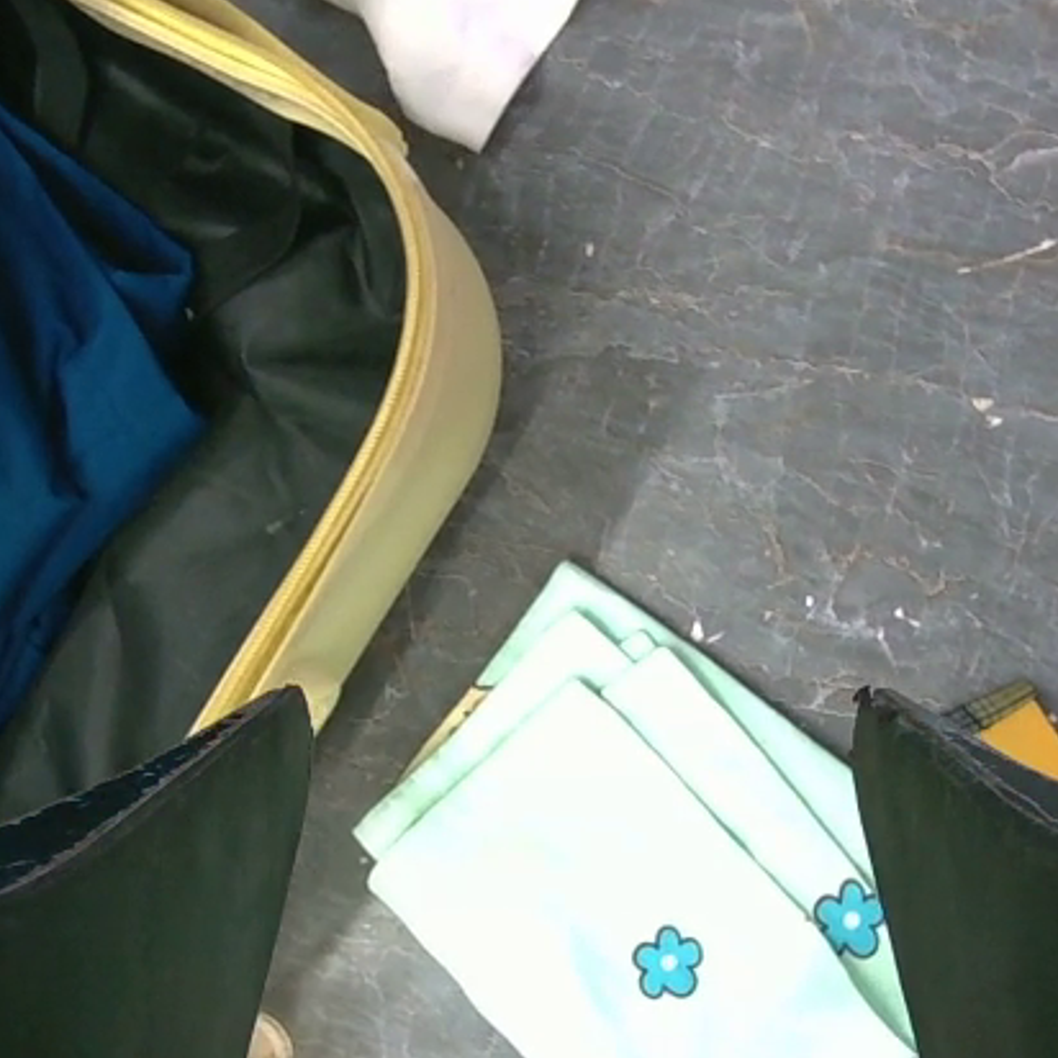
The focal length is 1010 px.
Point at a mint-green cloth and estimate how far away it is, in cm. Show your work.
Position in the image: (622, 841)
Opposite edges: (504, 1032), (815, 747)
Size in the image = sqrt((815 - 504)**2 + (1032 - 747)**2) = 422 px
Real size ~ 15.5 cm
Depth = focal length * real size / size in the image = 1010 * 15.5 / 422 = 37.1 cm
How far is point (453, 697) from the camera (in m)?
0.402
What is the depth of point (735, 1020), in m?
0.337
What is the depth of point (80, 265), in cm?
38.4
